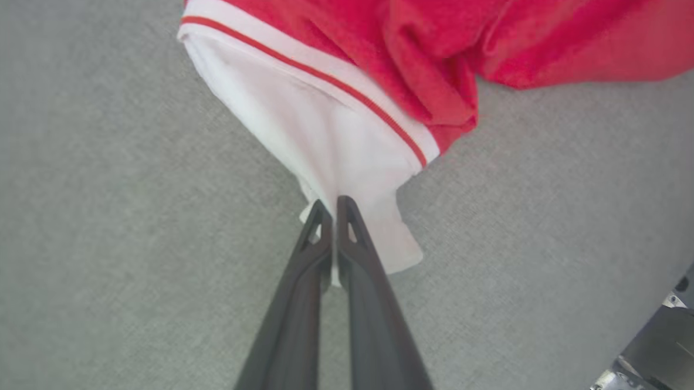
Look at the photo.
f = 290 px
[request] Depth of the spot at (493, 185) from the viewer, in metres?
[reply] Estimated at 0.160 m.
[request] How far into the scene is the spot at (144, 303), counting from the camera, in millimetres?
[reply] The camera is 160 mm from the spot at (144, 303).
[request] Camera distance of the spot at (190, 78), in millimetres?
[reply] 159 mm, roughly.
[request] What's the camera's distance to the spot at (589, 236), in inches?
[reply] Approximately 6.6 in.
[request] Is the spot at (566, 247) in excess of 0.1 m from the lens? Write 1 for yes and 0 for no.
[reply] 1
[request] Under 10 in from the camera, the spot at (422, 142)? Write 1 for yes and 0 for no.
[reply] 1
